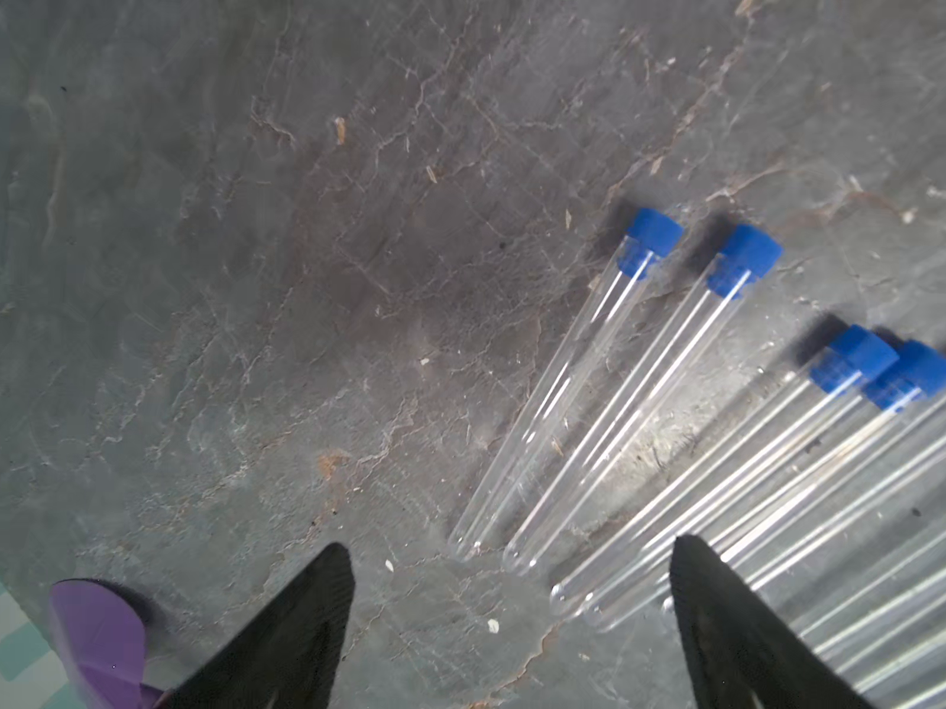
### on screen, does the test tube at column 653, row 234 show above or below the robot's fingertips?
In the frame, the test tube at column 653, row 234 is above the robot's fingertips.

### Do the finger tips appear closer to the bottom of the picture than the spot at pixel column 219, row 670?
No.

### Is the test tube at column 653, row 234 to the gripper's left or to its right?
Right for the test tube at column 653, row 234.

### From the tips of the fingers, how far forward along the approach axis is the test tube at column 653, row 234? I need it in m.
It's 0.071 m.

